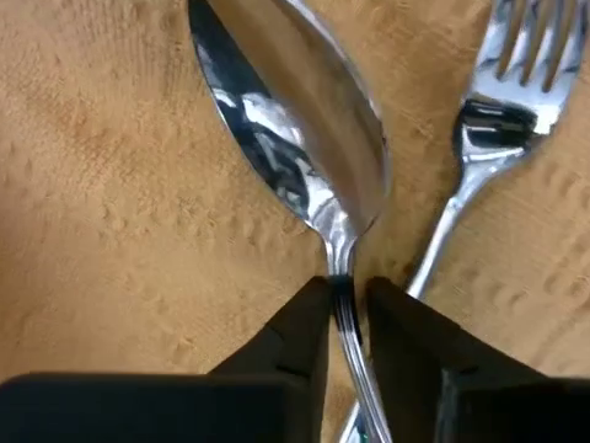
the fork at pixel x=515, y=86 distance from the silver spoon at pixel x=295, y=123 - 1.9 inches
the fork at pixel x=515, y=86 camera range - 3.4 inches
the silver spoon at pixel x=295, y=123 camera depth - 3.5 inches
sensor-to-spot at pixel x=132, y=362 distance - 4.6 inches
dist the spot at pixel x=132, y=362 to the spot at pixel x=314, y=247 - 2.6 inches
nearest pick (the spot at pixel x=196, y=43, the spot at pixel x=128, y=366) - The spot at pixel x=196, y=43
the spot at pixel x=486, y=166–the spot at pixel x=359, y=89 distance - 1.3 inches
